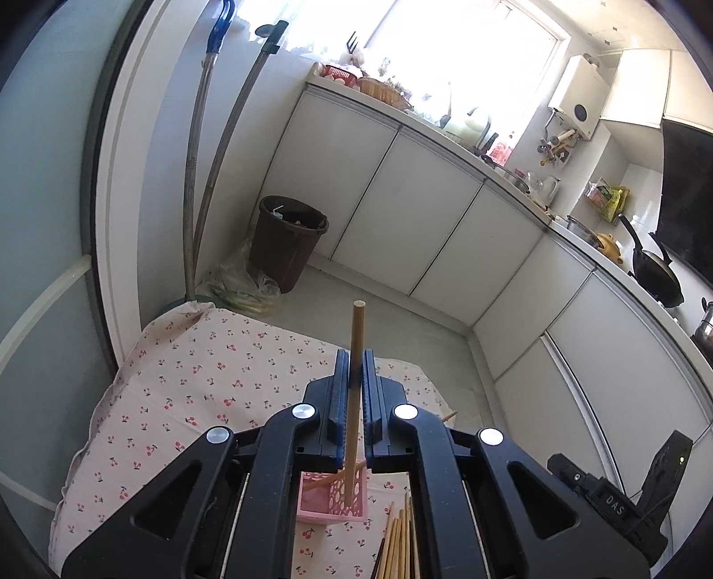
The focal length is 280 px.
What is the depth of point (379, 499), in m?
0.317
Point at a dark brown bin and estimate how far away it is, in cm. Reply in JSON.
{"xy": [280, 250], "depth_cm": 87.7}
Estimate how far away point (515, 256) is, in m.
1.124
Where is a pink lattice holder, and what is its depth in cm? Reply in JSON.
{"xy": [320, 505], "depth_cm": 27.4}
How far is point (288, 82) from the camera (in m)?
0.679
